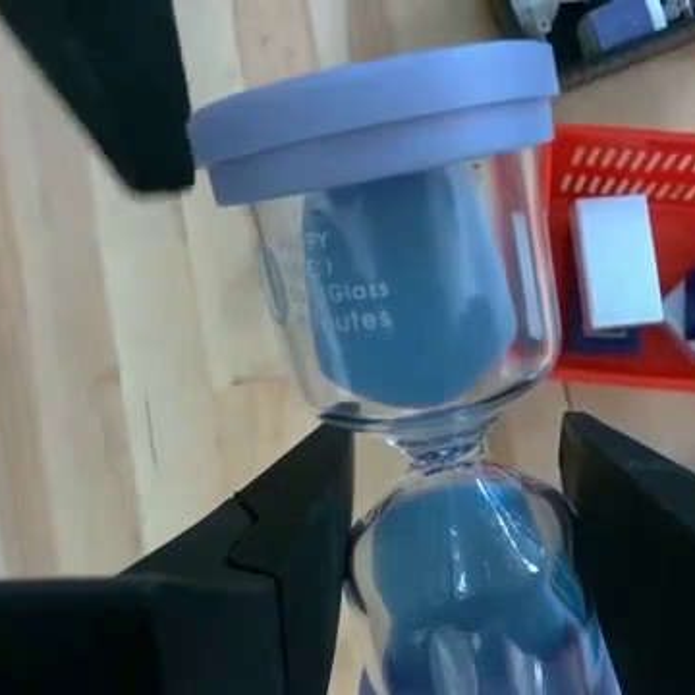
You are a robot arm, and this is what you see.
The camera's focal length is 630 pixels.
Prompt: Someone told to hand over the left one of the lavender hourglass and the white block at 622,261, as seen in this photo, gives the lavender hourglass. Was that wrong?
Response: no

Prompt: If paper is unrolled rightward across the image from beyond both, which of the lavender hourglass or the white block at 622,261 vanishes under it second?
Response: the white block

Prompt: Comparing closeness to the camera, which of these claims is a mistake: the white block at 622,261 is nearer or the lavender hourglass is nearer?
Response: the white block is nearer

